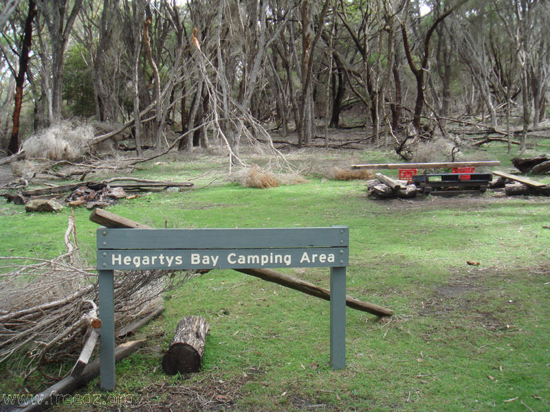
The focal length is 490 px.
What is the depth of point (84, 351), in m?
3.168
